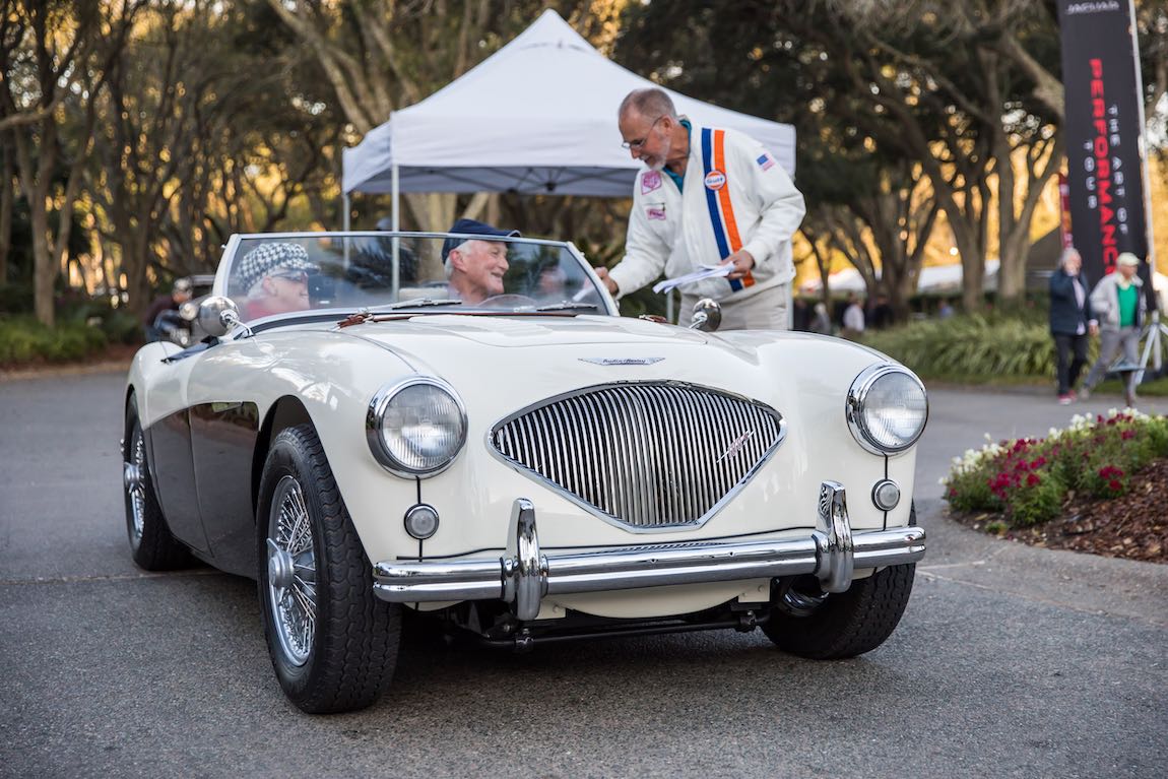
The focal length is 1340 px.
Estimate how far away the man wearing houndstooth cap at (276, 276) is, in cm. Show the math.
Edges: (236, 269), (318, 269)
Actual size ≈ 29.0 cm
Size in the image = 318 - 236 = 82 px
Depth = focal length × actual size / size in the image = 1340 × 29.0 / 82 = 473.9 cm
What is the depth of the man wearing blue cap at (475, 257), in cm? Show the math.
Edges: (485, 223), (464, 303)
Actual size ≈ 30.2 cm
Size in the image = √((485 - 464)² + (303 - 223)²) = 83 px
Depth = focal length × actual size / size in the image = 1340 × 30.2 / 83 = 487.6 cm
